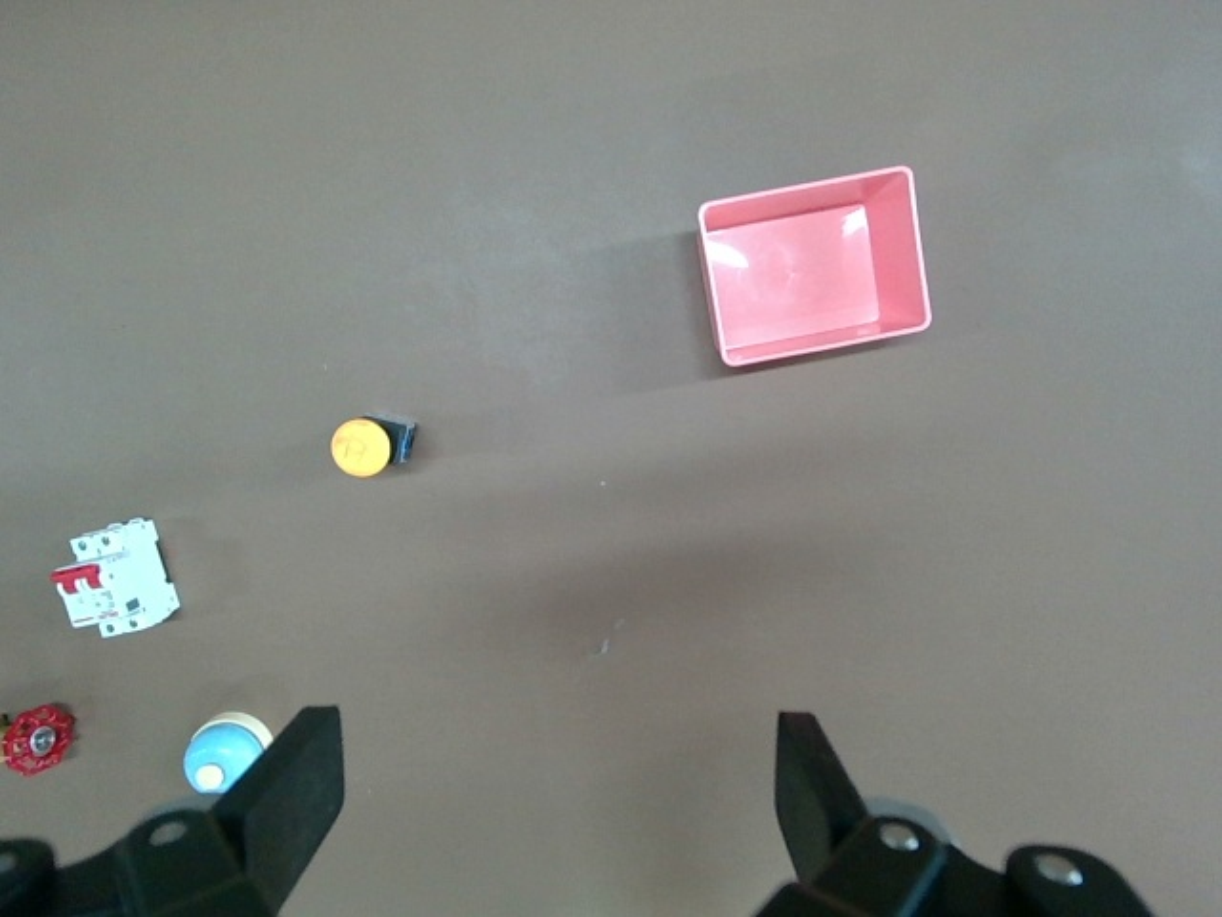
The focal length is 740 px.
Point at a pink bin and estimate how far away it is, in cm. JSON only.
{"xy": [812, 266], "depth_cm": 55.6}
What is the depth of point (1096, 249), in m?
0.561
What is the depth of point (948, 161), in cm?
55.0
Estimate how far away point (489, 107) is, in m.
0.537
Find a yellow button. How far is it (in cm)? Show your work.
Location: (358, 444)
Edges: (333, 447), (390, 447)
Size in the image = 390 - 333 = 57 px
Real size: about 3.8 cm
Depth = focal length * real size / size in the image = 740 * 3.8 / 57 = 49.3 cm
